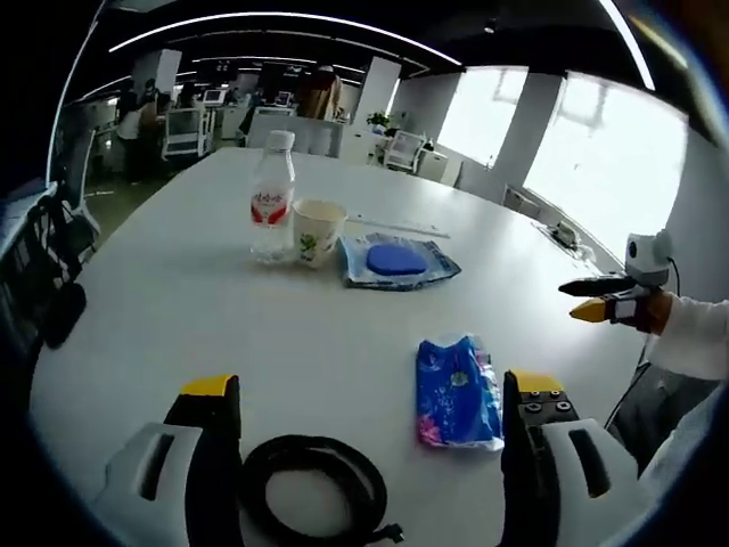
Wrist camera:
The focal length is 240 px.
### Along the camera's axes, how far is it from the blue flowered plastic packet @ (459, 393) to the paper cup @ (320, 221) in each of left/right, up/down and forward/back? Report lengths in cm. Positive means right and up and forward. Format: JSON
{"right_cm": -15.5, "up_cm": 18.9, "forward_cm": 6.9}

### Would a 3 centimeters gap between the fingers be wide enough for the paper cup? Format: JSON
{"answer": false}

